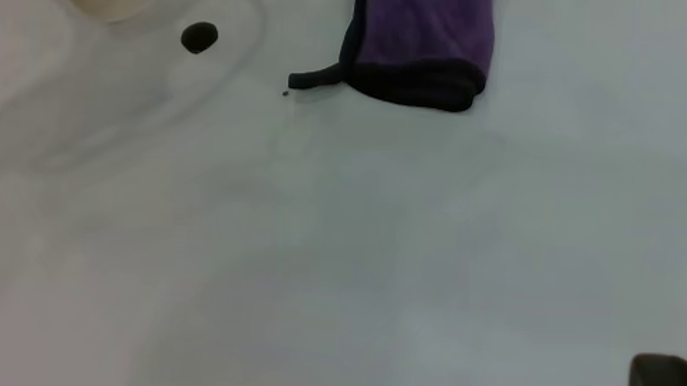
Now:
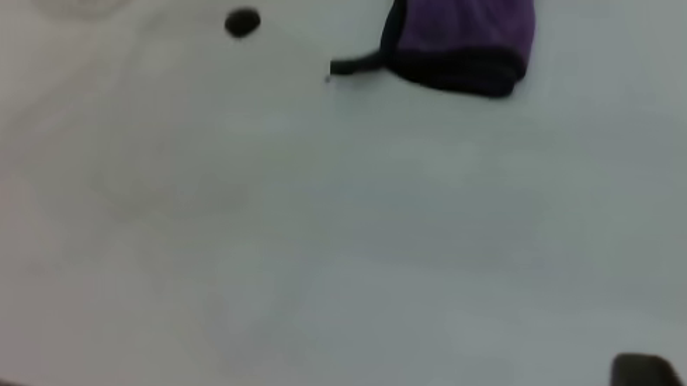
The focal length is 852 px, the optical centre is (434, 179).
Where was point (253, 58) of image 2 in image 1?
[212, 72]
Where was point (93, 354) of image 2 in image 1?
[43, 374]
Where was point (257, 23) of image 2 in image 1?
[215, 39]
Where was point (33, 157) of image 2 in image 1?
out of view
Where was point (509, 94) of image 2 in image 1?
[468, 108]
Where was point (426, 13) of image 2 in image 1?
[385, 27]
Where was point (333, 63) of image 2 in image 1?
[292, 77]
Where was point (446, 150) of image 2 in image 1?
[406, 163]
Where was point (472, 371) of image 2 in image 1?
[433, 384]
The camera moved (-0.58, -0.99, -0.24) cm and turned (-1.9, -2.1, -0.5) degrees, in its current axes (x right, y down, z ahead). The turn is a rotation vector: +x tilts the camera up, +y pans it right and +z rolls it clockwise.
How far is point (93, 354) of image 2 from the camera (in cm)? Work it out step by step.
Same point in image 1: (43, 374)
Lens distortion: small
Without the rotation = (43, 374) rotated by (1.9, 2.1, 0.5) degrees = (81, 338)
Parallax in y = 338 - 354 = -16 px
Pixels from centre = 338 - 179 = 159 px
Depth = (focal length * move down - pixels from centre * move ahead) / parallax = (852 * (-0.99) - 159 * (-0.24)) / (-16) = (-843.48 - (-38.16)) / (-16) = -805.32 / (-16) = 50.3 cm
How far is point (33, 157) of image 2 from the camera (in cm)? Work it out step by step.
Same point in image 1: out of view, so can't triangulate
Estimated depth ~ 57.0 cm
